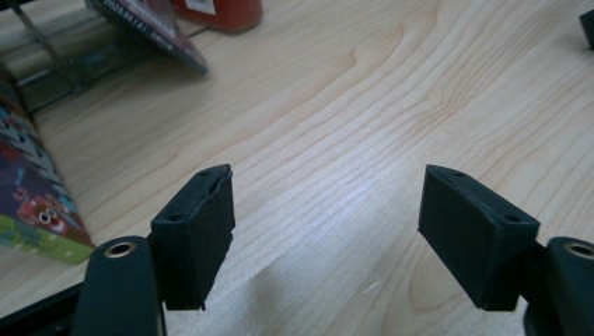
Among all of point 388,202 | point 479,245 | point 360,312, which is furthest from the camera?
point 388,202

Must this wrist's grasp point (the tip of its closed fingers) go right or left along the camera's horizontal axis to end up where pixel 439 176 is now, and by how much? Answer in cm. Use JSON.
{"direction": "right", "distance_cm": 3.1}

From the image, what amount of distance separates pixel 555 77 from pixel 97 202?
25.7cm

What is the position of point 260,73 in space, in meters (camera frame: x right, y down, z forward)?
(-0.025, -0.064, 0.202)

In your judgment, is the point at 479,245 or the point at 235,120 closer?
the point at 479,245

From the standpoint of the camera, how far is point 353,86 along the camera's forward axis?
185 mm

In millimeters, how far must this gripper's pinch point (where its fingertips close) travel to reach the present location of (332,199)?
24

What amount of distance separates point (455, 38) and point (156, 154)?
209 mm

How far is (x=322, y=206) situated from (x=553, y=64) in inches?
6.74

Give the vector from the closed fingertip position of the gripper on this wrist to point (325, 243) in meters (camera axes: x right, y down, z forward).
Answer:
(0.002, 0.023, 0.010)

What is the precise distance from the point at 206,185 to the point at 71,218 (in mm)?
89

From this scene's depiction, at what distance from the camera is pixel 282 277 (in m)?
0.116

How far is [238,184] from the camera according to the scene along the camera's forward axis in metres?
0.146

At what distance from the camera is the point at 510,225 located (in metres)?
0.063

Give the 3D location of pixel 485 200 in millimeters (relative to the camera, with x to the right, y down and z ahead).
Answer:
(45, 8, 72)

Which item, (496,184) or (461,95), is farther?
(461,95)

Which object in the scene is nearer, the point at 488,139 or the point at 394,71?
the point at 488,139

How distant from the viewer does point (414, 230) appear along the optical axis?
0.405 ft

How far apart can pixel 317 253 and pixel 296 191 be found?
0.031 metres

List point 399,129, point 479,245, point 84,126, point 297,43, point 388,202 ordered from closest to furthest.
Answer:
point 479,245
point 388,202
point 399,129
point 84,126
point 297,43

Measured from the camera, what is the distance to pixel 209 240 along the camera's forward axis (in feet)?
0.252

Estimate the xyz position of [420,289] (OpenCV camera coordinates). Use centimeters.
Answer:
(4.4, 4.3, 10.9)

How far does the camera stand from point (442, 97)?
0.565ft

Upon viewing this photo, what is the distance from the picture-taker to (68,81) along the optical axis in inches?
8.37

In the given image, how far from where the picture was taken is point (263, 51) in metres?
0.219

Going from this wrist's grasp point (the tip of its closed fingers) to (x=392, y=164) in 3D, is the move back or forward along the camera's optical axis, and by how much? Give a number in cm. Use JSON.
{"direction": "forward", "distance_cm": 3.2}

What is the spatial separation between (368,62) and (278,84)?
6.2cm
